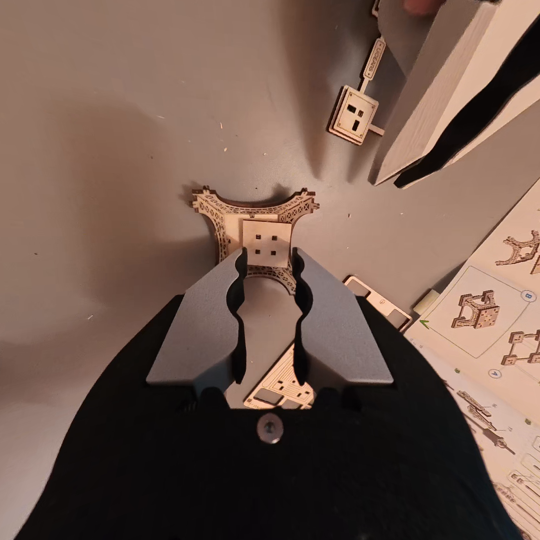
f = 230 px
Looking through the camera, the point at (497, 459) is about 18.0 centimetres away.
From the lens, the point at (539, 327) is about 17.9 centimetres away.
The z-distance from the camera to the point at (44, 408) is 19.0 centimetres.
